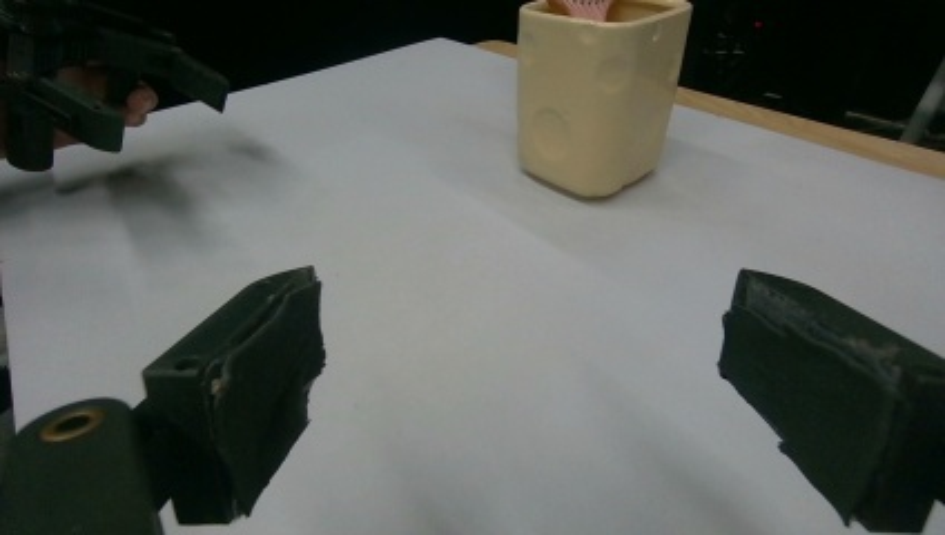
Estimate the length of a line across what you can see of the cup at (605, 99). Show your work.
True span ≈ 9.7 cm
Opposite edges: (518, 99), (674, 99)
Span in pixels = 674 - 518 = 156 px
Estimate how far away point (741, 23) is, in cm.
172.9
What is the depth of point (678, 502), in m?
0.167
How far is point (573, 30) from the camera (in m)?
0.259
